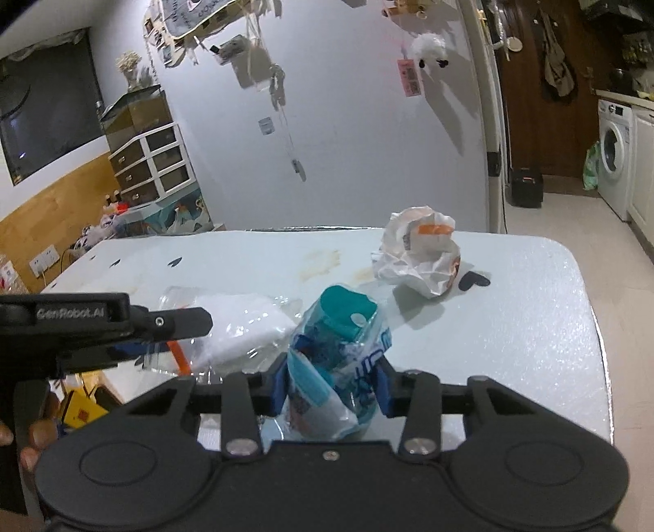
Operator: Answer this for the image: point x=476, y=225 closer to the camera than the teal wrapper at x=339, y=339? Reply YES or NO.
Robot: NO
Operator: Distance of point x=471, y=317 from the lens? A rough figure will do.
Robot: 21 cm
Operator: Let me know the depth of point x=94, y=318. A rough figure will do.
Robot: 10 cm
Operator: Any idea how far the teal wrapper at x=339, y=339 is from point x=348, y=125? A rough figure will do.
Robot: 84 cm
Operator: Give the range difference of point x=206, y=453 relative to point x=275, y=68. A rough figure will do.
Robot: -71 cm
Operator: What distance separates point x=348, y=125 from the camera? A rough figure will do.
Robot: 80 cm
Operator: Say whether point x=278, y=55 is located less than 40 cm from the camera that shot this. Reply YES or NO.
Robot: NO
